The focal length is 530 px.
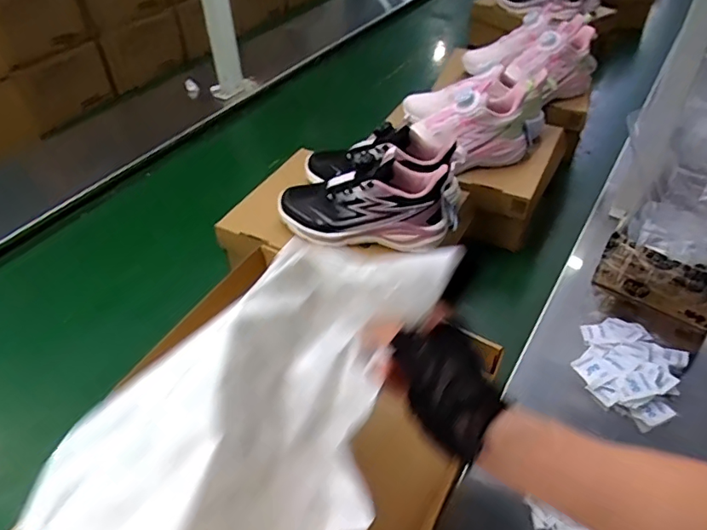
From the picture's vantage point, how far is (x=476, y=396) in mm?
345

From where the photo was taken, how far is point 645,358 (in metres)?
0.651

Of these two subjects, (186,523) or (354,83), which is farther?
(354,83)

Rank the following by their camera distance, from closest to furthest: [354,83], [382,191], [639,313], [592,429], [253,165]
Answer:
[382,191]
[639,313]
[592,429]
[354,83]
[253,165]

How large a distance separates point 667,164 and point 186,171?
1262 mm

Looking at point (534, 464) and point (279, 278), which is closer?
point (534, 464)

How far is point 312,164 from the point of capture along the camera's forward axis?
794mm

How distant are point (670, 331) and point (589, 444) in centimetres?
49.3

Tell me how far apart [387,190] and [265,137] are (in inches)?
34.91

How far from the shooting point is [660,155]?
679mm

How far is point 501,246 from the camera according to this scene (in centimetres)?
86.1

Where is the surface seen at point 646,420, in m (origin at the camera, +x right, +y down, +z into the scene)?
(0.336, 0.178, 0.602)

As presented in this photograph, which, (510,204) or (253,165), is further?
(253,165)

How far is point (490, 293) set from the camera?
91.5 centimetres

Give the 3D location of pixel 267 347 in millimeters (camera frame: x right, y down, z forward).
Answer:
(-61, 59, 377)

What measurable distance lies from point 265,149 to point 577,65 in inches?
32.68

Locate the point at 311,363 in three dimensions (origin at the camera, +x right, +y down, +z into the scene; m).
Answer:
(-0.032, 0.074, 0.396)

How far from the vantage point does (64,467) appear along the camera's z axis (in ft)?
1.154

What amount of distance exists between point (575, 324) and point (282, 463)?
2.329ft

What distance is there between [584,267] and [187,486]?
751 millimetres

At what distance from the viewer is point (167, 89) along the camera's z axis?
7.507 feet

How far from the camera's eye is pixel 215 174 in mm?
1562

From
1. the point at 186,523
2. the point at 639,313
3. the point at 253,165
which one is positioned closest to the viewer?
the point at 186,523
